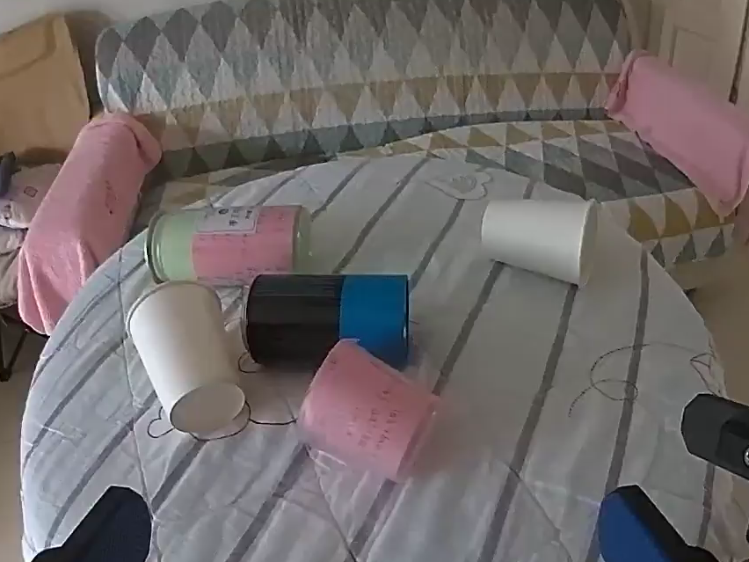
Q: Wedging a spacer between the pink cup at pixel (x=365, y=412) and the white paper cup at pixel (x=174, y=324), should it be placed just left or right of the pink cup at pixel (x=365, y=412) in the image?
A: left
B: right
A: A
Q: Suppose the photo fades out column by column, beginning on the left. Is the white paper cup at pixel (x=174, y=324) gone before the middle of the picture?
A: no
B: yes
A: B
